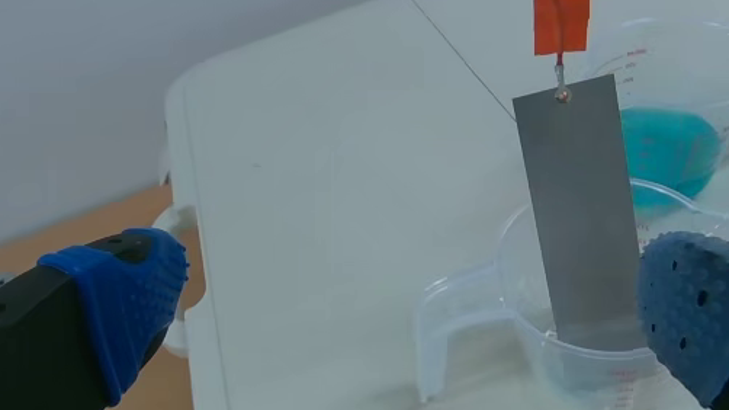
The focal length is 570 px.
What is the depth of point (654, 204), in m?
0.349
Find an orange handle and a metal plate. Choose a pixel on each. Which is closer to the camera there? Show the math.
Orange handle: at (562, 10), depth ≈ 22.4 cm
Metal plate: at (588, 211), depth ≈ 26.1 cm
Compare the depths: 22.4 < 26.1
Closer to the camera: orange handle
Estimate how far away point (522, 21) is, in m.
0.512
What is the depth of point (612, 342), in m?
0.287
